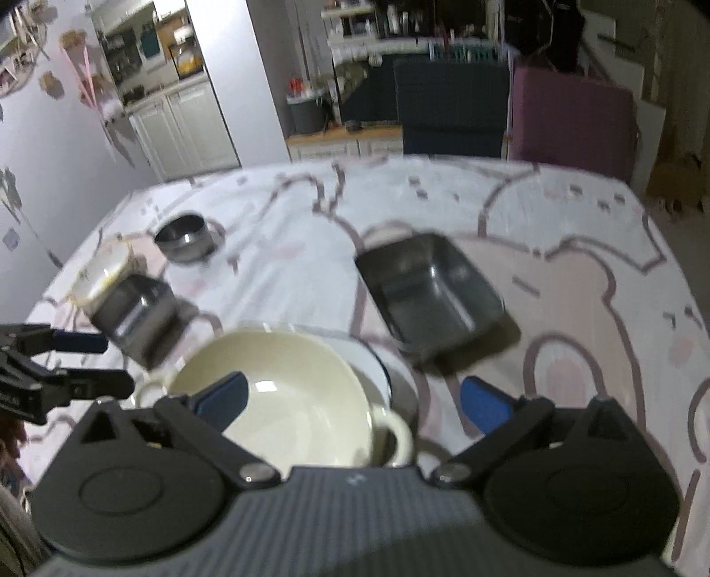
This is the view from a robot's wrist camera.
**Question:** Camera distance of the point at x=282, y=386? Tell me briefly.
**Answer:** 26.3 cm or so.

**Question:** What's the z-distance of the rectangular stainless-steel tray located at x=428, y=293 from the camera? Tell me briefly. If it isn't there, say "skip".
**Answer:** Close to 34.3 cm.

**Question:** What is the distance between the camera and the point at x=295, y=22? Tell me briefly.
**Answer:** Depth: 170.2 cm.

